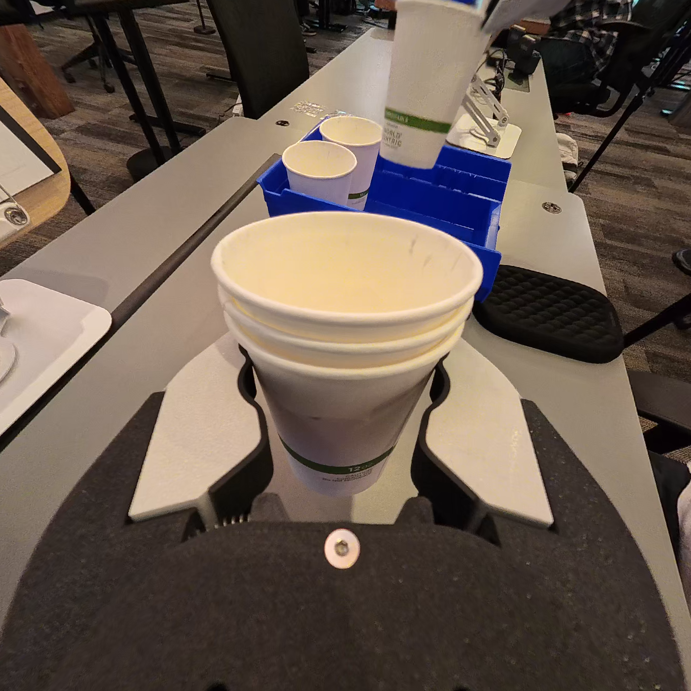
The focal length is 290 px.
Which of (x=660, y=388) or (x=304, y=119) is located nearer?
(x=660, y=388)

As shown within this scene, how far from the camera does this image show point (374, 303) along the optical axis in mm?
144

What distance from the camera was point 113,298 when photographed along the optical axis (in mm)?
350

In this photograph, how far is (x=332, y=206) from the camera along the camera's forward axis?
319mm

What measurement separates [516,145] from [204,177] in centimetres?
78.7

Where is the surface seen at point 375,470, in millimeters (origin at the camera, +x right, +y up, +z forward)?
(15, -62, 144)

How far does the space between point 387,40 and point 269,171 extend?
1440 millimetres

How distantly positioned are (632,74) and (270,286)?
7.648 ft

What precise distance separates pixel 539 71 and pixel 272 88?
3.490ft

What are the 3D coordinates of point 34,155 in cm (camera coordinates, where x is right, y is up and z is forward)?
(-24.4, 14.9, 22.7)

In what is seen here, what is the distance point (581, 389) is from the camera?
332mm

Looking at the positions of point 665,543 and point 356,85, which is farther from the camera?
point 356,85

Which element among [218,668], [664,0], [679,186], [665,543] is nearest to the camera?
[218,668]

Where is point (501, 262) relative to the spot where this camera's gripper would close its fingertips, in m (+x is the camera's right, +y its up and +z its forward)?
(0.239, 0.119, 0.299)

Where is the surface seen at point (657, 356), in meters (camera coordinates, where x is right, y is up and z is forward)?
(1.357, -0.048, 1.260)

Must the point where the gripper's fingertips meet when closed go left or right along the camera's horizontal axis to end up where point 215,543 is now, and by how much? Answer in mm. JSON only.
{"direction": "left", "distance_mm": 21}

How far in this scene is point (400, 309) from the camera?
13.6 centimetres

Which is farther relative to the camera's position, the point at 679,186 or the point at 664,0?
the point at 679,186

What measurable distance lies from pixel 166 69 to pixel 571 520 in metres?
4.08

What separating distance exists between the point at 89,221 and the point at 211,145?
0.28m

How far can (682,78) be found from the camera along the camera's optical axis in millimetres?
3378

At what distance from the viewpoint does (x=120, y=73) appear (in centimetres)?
135.6

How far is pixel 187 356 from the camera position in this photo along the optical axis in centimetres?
31.5

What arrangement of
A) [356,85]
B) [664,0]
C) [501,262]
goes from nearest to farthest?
[501,262] → [356,85] → [664,0]

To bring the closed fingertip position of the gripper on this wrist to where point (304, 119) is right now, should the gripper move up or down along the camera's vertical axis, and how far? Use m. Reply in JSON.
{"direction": "up", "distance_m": 0.578}

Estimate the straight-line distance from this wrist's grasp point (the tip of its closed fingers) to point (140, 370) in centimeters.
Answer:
26.6

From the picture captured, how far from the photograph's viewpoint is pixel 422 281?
12.7 centimetres
